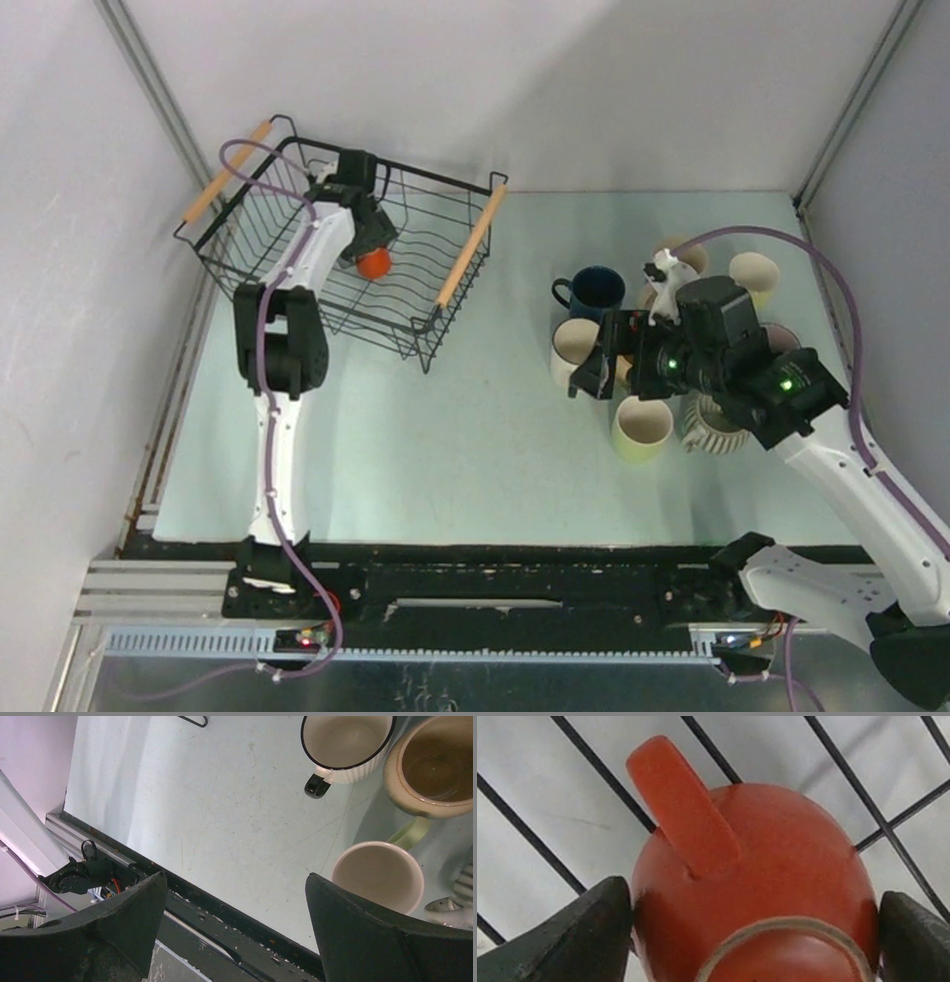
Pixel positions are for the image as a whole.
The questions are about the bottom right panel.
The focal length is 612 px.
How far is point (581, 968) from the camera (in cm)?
11.1
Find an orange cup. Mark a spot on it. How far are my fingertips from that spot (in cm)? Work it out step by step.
Where the fingertips would meet: at (752, 906), depth ~ 14.9 cm
Orange cup: at (757, 915), depth ~ 11.5 cm
Forward = object depth - fingertip depth = 11.5 - 14.9 = -3.4 cm
Right of the fingertips ~ 0.1 cm
Down from the fingertips ~ -0.2 cm
Straight-line distance = sqrt(forward**2 + right**2 + down**2) = sqrt((-3.4)**2 + 0.1**2 + (-0.2)**2) = 3.4 cm
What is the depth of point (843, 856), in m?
0.135
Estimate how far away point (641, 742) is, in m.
0.182
